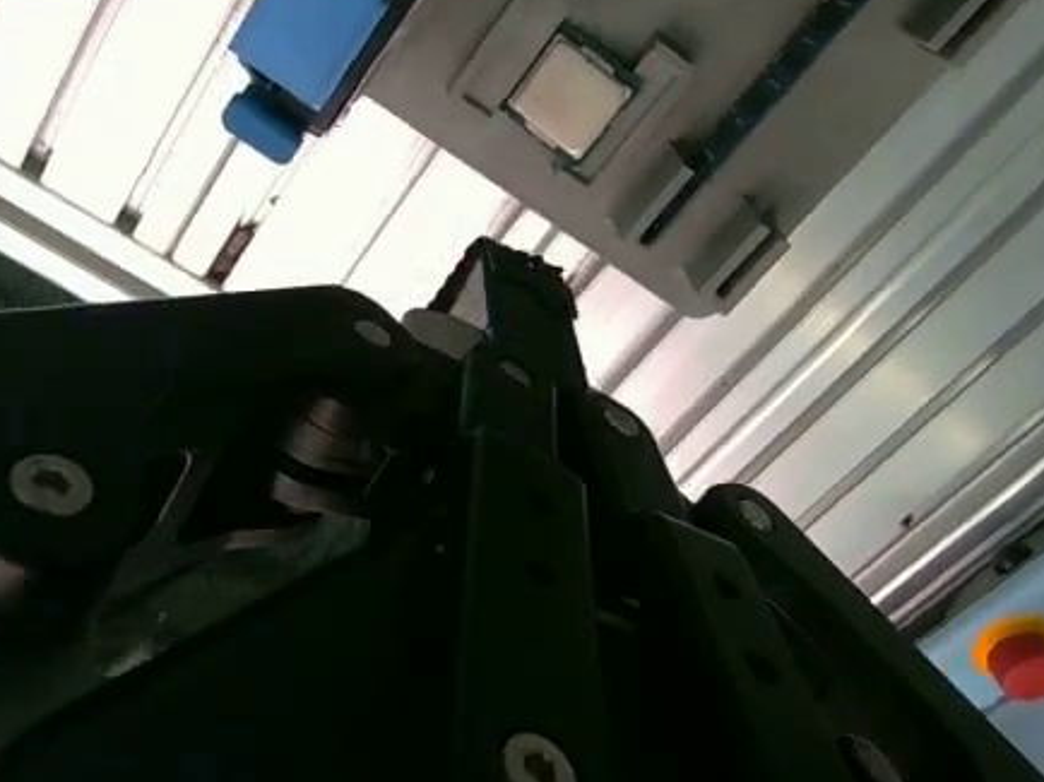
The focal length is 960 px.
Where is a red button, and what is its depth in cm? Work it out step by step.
Position in the image: (1033, 670)
Opposite edges: (1028, 634), (1028, 698)
Span in pixels = 698 - 634 = 64 px
Physical span ≈ 2.7 cm
Distance from the camera = focal length × physical span / span in pixels = 960 × 2.7 / 64 = 40.5 cm
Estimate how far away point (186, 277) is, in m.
0.386
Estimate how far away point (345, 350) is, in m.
0.108
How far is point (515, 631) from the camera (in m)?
0.077
